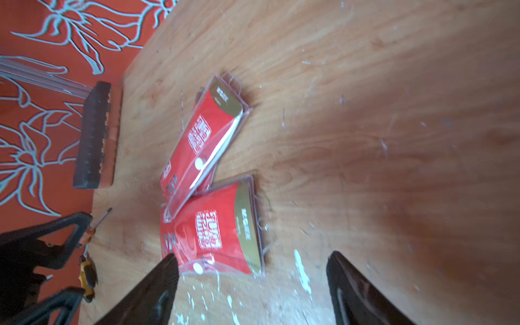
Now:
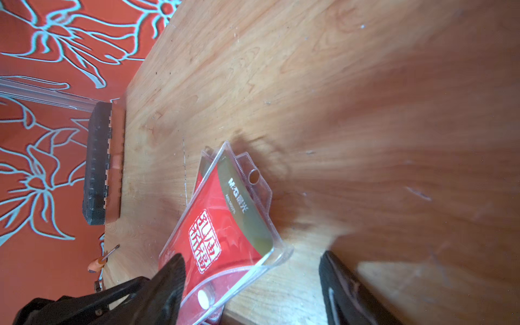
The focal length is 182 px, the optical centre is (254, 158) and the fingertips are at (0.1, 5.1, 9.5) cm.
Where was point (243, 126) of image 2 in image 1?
[226, 65]
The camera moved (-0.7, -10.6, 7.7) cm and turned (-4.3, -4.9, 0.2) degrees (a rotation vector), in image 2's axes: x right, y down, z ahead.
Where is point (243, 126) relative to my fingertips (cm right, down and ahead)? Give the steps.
Match in image 1: (226, 65)
Lens distortion: small, but non-square pixels can throw off triangulation
Depth ≈ 15.3 cm
Right of the camera ≈ -0.9 cm
Down from the camera ≈ -2.5 cm
From the fingertips = (right, down, depth) - fingertips = (-0.9, -2.5, 15.3) - (0.1, 5.1, 9.5) = (-1.0, -7.6, 5.8) cm
Between the fingers? no
